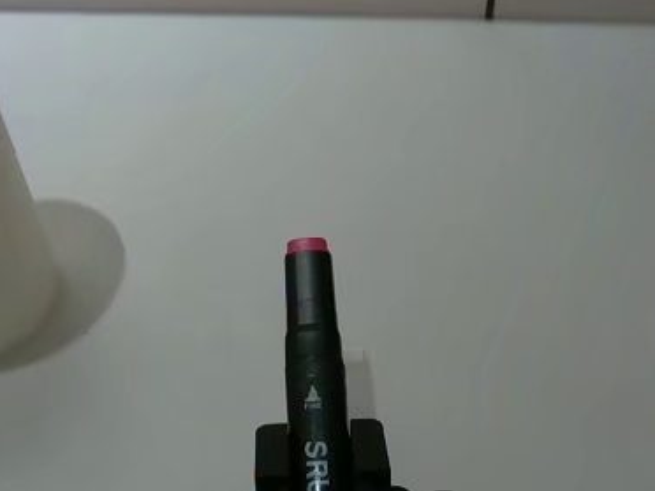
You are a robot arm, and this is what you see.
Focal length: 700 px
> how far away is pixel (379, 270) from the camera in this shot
~28.3 centimeters
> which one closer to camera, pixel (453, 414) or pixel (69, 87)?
Pixel (453, 414)
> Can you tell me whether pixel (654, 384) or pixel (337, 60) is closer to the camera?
Pixel (654, 384)
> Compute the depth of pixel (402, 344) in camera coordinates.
~26.1 centimeters
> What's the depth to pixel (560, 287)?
~27.3 centimeters
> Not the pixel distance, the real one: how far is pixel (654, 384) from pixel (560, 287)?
~4.8 centimeters
